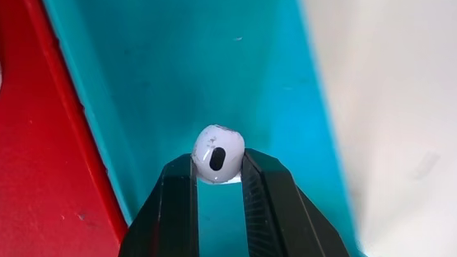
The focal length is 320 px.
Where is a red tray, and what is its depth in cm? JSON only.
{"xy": [34, 227], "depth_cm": 12.8}
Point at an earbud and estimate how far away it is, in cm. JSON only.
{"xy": [218, 149], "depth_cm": 9.4}
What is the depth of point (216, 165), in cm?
9.4
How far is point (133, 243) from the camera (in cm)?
6.5
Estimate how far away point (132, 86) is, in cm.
11.2
